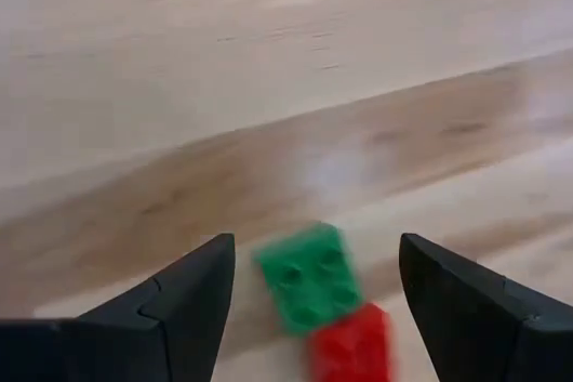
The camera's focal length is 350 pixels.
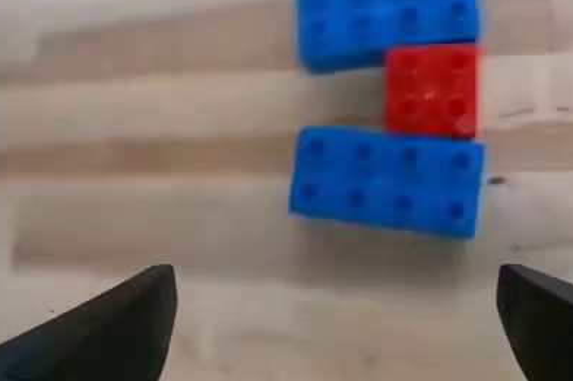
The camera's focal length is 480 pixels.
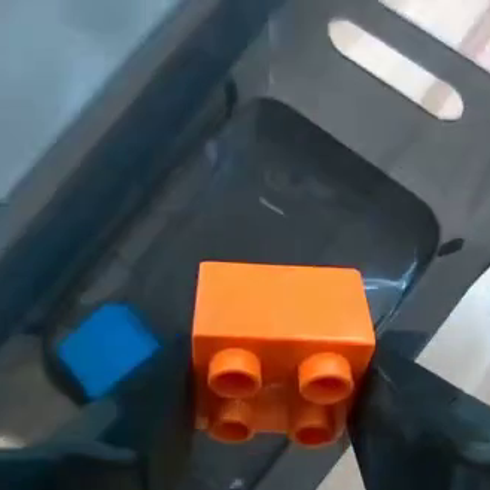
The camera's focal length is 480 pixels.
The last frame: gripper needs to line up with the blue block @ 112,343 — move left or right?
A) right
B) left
B
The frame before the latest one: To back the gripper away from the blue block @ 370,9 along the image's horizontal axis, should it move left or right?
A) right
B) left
B
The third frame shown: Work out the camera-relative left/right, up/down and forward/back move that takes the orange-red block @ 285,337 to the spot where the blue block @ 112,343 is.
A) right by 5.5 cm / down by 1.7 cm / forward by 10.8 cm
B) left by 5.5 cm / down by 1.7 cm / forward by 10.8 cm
B
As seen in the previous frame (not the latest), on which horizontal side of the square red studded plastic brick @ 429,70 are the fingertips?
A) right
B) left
B
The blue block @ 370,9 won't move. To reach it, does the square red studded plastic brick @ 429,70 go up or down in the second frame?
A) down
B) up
B
